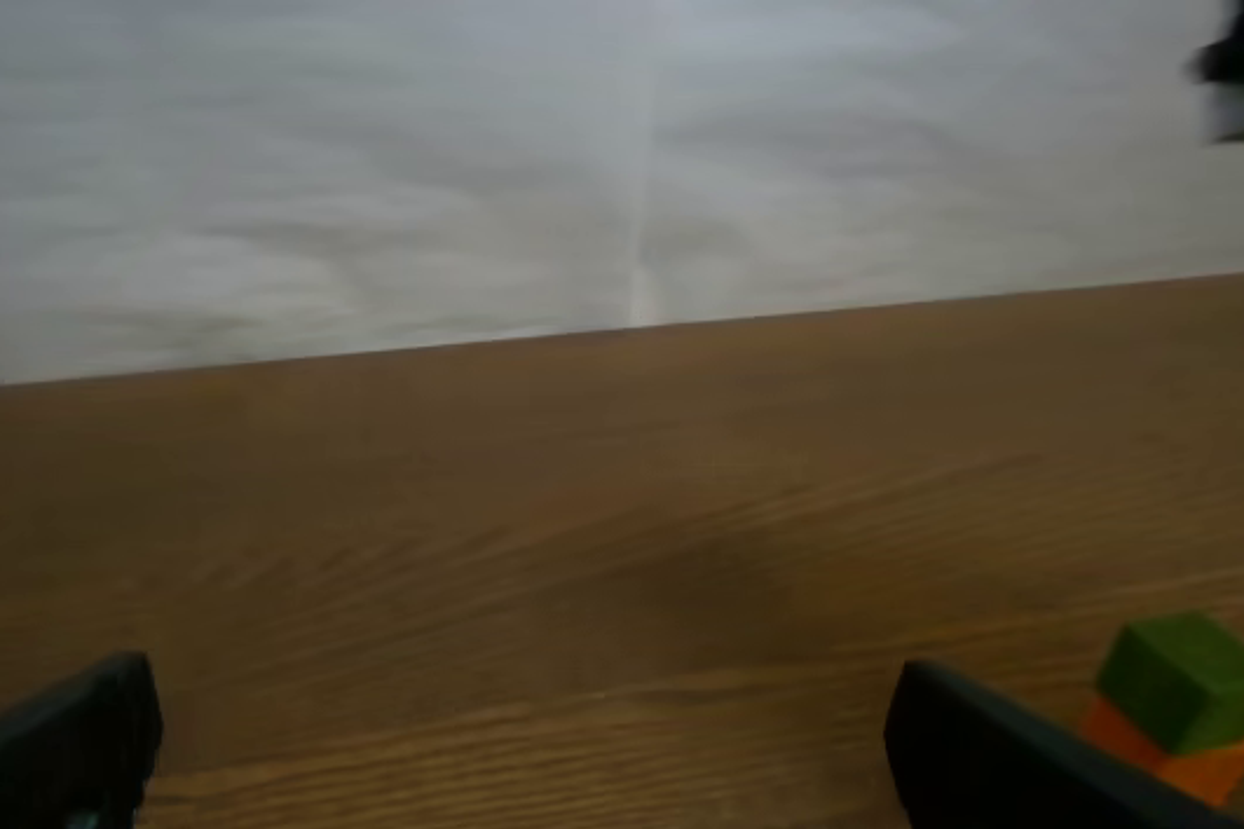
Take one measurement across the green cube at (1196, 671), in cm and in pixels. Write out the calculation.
True span: about 3.7 cm
Opposite edges: (1150, 737), (1226, 630)
Span in pixels = sqrt((1226 - 1150)^2 + (737 - 630)^2) = 131 px
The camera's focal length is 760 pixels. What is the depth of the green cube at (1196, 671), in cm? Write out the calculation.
Depth = focal length * true span / span in pixels = 760 * 3.7 / 131 = 21.5 cm
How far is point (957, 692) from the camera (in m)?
0.081
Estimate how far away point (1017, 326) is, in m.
0.684
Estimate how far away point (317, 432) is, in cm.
51.8
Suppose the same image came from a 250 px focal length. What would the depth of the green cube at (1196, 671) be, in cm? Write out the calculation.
Depth = focal length * true span / span in pixels = 250 * 3.7 / 131 = 7.1 cm
